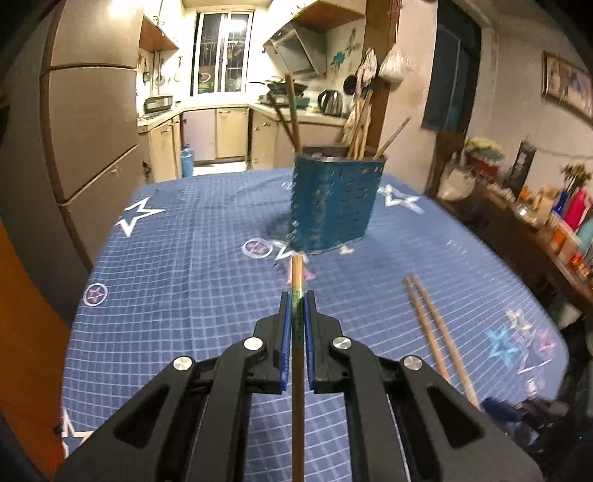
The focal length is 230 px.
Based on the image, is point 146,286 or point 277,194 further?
point 277,194

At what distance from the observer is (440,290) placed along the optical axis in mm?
289

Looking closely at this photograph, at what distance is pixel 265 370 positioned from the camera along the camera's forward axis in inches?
2.69

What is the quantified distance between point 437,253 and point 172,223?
483 mm

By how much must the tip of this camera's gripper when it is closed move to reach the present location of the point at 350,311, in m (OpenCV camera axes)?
(0.062, 0.042, 0.124)

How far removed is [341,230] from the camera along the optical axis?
33.6cm

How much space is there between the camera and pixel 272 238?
349 millimetres

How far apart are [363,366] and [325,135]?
1563 millimetres

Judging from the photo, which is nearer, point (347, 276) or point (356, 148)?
point (347, 276)

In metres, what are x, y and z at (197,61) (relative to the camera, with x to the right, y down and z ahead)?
(-1.362, -2.477, 2.079)

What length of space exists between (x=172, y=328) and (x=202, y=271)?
3.53 inches

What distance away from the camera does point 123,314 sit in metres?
0.204

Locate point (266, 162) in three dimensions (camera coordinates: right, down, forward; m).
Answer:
(-0.249, -0.642, 1.671)

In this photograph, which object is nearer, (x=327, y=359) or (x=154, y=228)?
(x=327, y=359)

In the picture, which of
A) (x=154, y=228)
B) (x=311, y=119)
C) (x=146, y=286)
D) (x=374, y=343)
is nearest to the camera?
(x=374, y=343)

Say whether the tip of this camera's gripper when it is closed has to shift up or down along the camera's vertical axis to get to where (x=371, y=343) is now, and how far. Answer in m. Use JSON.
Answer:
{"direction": "down", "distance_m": 0.070}

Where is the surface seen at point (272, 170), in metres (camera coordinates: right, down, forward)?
(-0.070, -0.200, 0.582)

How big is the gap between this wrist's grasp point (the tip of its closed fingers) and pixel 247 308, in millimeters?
132

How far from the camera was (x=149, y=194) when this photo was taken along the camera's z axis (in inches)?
17.49

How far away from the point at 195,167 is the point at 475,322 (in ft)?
9.688

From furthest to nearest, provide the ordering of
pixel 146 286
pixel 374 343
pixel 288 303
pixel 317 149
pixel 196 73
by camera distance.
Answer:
pixel 196 73 → pixel 317 149 → pixel 146 286 → pixel 374 343 → pixel 288 303

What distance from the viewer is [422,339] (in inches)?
8.83

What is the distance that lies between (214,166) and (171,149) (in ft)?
3.335

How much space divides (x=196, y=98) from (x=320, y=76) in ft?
6.000

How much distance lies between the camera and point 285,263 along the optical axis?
308mm

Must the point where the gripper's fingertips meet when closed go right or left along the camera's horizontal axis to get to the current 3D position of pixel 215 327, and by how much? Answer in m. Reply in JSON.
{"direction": "left", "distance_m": 0.088}

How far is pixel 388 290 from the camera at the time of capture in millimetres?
285
